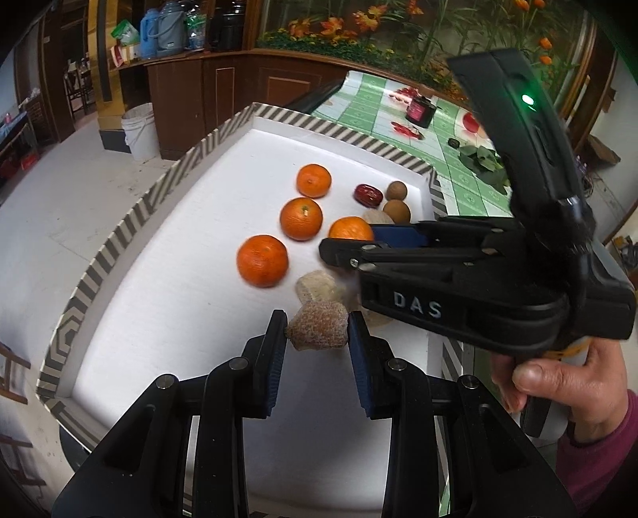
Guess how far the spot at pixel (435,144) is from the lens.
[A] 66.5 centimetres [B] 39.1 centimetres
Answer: [B] 39.1 centimetres
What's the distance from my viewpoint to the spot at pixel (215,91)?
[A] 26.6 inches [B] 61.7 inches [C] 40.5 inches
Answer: [C] 40.5 inches
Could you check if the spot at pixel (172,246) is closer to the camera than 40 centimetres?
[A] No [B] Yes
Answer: [B] Yes
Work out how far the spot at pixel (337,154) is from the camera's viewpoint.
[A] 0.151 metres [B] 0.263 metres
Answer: [B] 0.263 metres
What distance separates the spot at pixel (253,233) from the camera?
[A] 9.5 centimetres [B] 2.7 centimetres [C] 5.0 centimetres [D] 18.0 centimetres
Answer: [D] 18.0 centimetres
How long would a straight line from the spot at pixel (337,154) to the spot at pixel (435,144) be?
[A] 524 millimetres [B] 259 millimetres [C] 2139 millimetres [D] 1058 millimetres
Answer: [B] 259 millimetres
